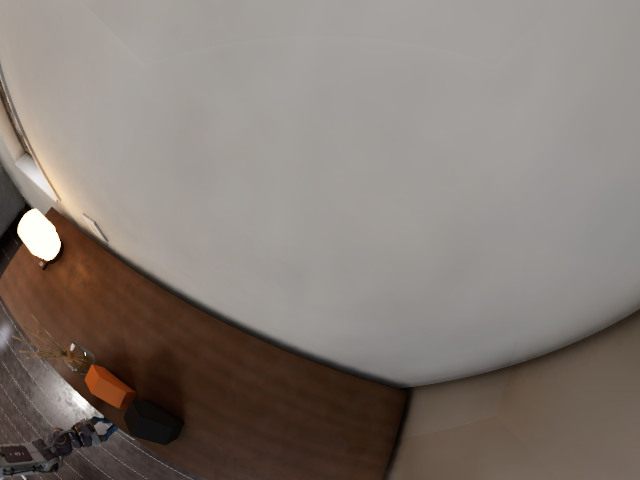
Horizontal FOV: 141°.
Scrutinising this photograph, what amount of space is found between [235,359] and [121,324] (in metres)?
0.339

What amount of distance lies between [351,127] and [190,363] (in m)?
0.649

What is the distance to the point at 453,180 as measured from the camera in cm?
15.4

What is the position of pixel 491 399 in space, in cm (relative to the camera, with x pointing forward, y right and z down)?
(35.2, 32.6, 30.3)

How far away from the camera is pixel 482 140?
0.411ft

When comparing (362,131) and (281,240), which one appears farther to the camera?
(281,240)

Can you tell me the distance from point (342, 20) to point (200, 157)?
17.1 centimetres

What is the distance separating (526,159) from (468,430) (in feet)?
1.692

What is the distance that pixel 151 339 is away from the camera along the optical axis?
0.547 meters

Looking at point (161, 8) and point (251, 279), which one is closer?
point (161, 8)

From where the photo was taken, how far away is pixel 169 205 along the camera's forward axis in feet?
0.986

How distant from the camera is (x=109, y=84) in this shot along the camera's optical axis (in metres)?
0.168

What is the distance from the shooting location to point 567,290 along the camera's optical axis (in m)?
0.178

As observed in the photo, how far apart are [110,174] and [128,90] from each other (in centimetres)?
19.2

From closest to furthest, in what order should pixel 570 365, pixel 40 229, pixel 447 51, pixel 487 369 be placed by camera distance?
pixel 447 51 < pixel 570 365 < pixel 487 369 < pixel 40 229

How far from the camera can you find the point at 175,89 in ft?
0.531

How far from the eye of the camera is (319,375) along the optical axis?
0.614 meters

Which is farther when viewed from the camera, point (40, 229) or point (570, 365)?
point (40, 229)

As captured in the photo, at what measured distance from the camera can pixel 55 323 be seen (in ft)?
1.491

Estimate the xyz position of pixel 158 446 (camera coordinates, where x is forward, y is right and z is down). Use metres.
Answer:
(0.401, -0.392, 0.501)

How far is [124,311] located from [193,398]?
30.6 cm

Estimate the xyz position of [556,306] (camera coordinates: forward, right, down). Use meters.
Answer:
(0.201, 0.268, 0.075)

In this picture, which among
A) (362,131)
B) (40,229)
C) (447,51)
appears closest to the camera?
(447,51)
